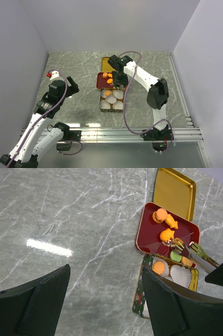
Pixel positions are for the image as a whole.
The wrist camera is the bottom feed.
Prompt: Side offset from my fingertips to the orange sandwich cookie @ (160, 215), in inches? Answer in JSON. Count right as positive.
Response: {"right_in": 6.2}

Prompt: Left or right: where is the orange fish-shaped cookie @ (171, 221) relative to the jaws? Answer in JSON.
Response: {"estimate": "right"}

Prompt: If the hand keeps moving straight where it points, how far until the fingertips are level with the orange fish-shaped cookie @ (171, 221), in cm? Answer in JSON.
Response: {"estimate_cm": 28.7}

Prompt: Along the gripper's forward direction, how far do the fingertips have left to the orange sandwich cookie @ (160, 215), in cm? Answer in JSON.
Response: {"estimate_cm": 28.4}

